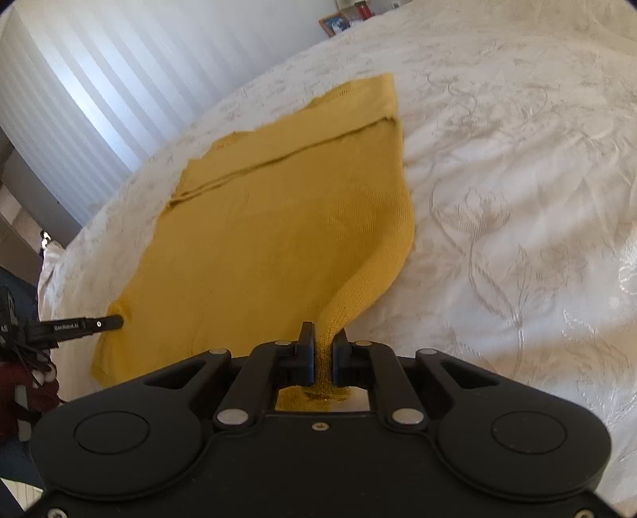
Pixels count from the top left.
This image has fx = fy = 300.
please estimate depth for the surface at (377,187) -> 9.1 in.
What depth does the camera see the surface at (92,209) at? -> 60.6 in.
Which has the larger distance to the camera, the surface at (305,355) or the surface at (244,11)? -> The surface at (244,11).
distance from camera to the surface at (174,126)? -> 49.4 in.
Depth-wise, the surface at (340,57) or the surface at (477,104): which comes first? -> The surface at (477,104).
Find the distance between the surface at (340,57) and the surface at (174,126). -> 40.5 in.
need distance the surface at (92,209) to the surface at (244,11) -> 61.0 in.
